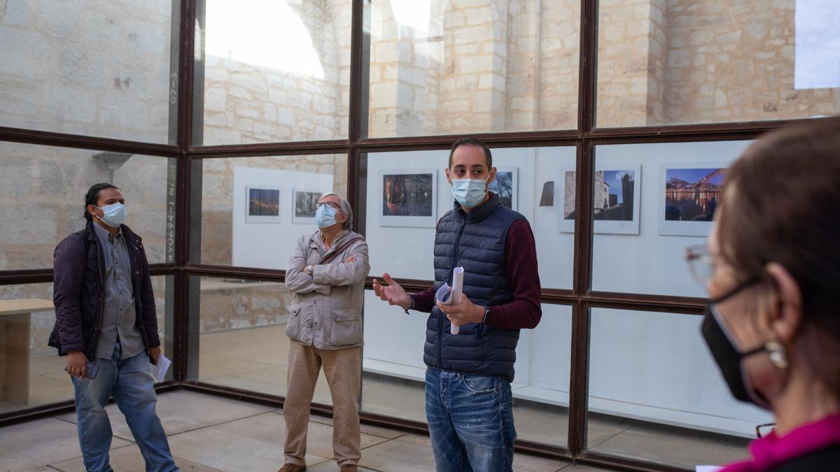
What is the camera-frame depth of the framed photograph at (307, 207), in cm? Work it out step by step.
Opposite edges: (307, 190), (307, 224)
Actual size parallel to the image plane ≈ 30.2 cm
Size in the image = 224 - 190 = 34 px
Focal length ≈ 720 px
Distance from the camera = focal length * actual size / size in the image = 720 * 30.2 / 34 = 639.5 cm
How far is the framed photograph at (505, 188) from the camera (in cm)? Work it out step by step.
Opposite edges: (513, 166), (513, 209)
Actual size parallel to the image plane ≈ 32.1 cm
Size in the image = 209 - 166 = 43 px
Distance from the camera = focal length * actual size / size in the image = 720 * 32.1 / 43 = 537.5 cm
